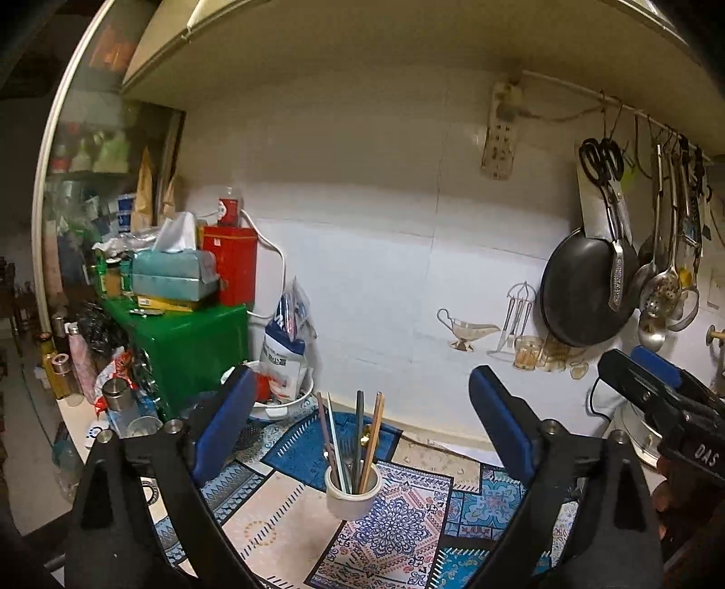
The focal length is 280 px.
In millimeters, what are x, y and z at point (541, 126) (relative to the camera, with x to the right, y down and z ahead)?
(353, -327, 393)

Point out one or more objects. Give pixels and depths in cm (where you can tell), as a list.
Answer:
- patterned mat (408,512): 39.2 cm
- white cup (354,492)

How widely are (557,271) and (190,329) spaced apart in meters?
0.71

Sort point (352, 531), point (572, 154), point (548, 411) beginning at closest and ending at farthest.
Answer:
point (352, 531), point (572, 154), point (548, 411)

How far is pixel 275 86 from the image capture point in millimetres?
573

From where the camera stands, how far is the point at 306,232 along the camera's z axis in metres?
0.62

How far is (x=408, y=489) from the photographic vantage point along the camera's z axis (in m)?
0.45

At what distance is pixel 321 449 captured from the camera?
54.1cm

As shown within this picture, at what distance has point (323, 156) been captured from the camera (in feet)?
1.87

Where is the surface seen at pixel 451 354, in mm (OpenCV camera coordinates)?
(187, 132, 556)

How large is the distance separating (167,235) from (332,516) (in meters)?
0.67

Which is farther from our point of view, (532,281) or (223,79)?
(223,79)

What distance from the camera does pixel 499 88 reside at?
1.236ft

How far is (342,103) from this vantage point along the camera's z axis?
528 millimetres

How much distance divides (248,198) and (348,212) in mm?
295

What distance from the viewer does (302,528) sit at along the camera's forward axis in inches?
13.26

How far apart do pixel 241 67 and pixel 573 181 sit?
78.4 centimetres

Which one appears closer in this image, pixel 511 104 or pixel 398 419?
pixel 511 104
